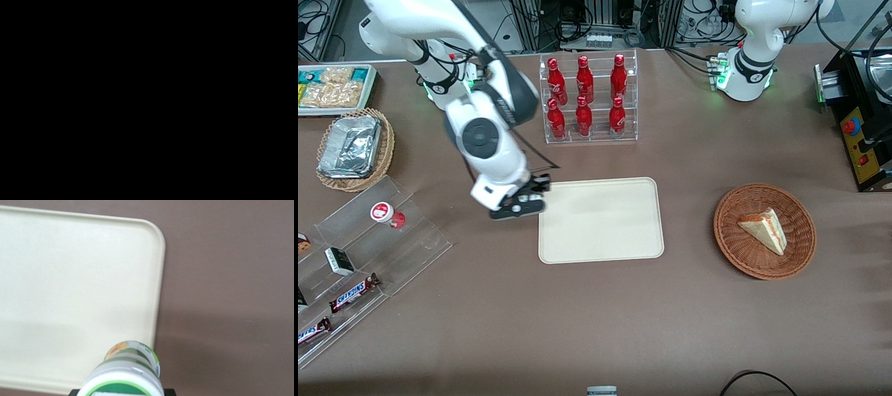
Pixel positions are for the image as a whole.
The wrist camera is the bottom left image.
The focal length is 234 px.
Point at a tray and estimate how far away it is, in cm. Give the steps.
Position in the image: (51, 292)
Edge pixels: (36, 390), (54, 211)
Apparent size = sqrt((54 - 36)**2 + (390 - 211)**2) = 180 px
Real size ~ 27.5 cm
Depth = focal length * real size / apparent size = 234 * 27.5 / 180 = 35.8 cm
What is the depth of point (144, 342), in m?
0.35
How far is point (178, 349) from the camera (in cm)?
35.5
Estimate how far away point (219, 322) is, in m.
0.34
